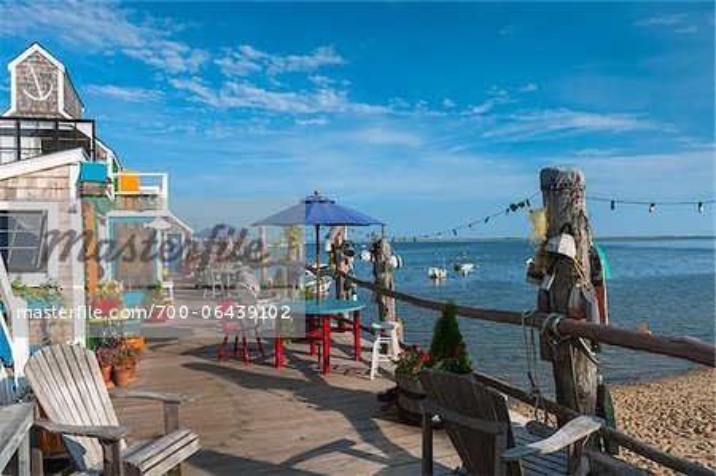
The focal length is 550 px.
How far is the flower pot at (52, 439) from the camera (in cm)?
375.2
